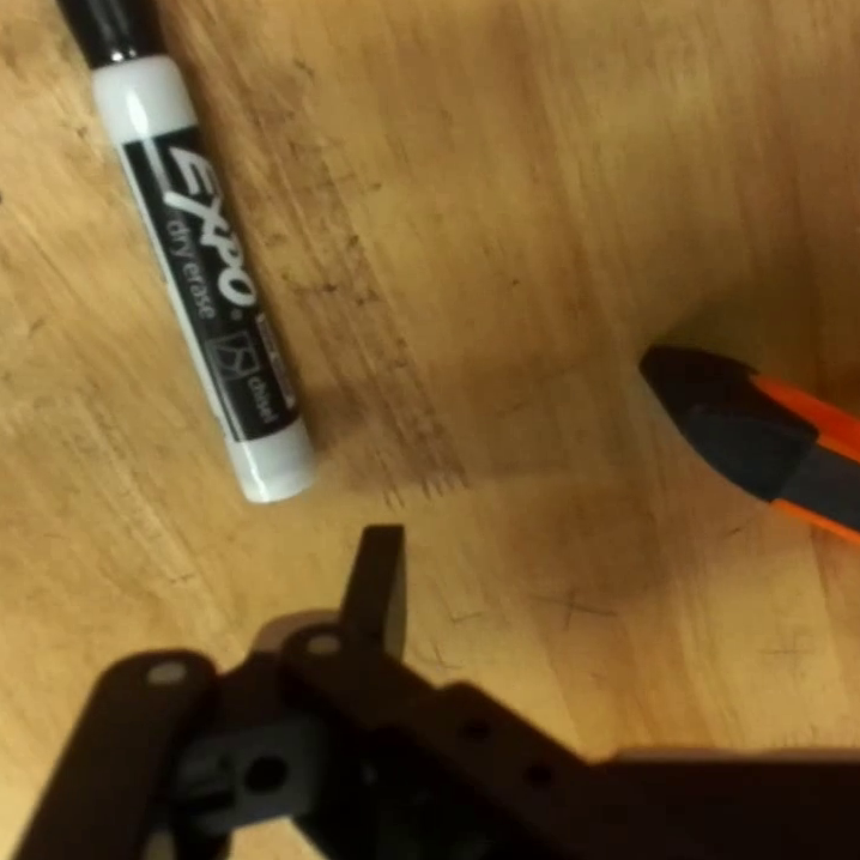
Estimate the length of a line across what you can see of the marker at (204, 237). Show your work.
True span: about 1.6 cm
Opposite edges: (157, 255), (234, 226)
Span in pixels = sqrt((234 - 157)^2 + (255 - 226)^2) = 82 px
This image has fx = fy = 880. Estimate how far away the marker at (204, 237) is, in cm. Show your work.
Distance from the camera = focal length * true span / span in pixels = 880 * 1.6 / 82 = 17.2 cm
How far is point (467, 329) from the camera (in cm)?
20.2
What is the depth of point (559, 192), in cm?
19.1
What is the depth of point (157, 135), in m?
0.165
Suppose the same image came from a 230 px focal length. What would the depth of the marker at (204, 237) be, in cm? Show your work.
Distance from the camera = focal length * true span / span in pixels = 230 * 1.6 / 82 = 4.5 cm
